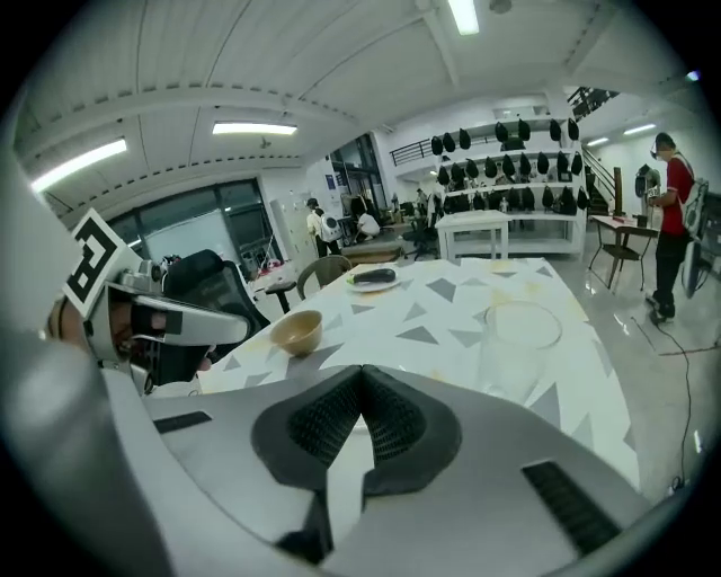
[request] Need the farther of the surface at column 326, row 166 and the surface at column 261, row 184 from the camera. Tell me briefly.
[reply] The surface at column 326, row 166, by depth.
[request] The surface at column 295, row 167 or the surface at column 448, row 342: which one is farther away from the camera? Tell me briefly.
[reply] The surface at column 295, row 167 is more distant.
[request] Give the depth of the surface at column 459, row 299 relative to the camera. Tell me briefly.
[reply] 1 foot or so.
